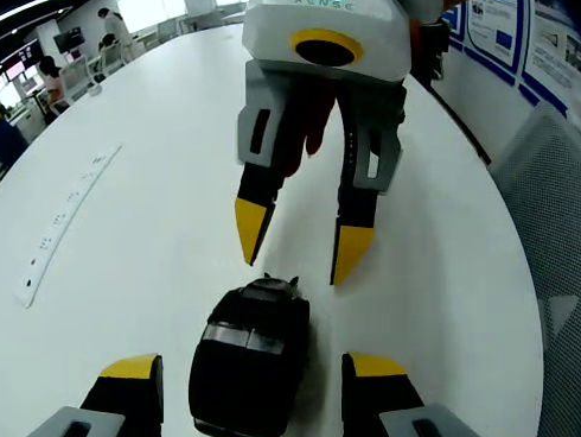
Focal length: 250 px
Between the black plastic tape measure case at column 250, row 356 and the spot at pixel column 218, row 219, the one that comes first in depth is the black plastic tape measure case at column 250, row 356.
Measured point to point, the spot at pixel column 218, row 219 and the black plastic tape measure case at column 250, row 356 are 16.2 cm apart.
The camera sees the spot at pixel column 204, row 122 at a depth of 34.8 cm.
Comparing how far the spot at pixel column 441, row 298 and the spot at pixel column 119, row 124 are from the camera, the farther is the spot at pixel column 119, row 124.
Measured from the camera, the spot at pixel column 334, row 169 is 26.5 cm away.
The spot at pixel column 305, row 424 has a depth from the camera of 12.0 cm.
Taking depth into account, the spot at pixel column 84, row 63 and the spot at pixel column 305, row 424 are 319.4 cm apart.
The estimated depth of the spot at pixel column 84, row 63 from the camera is 160.8 cm.
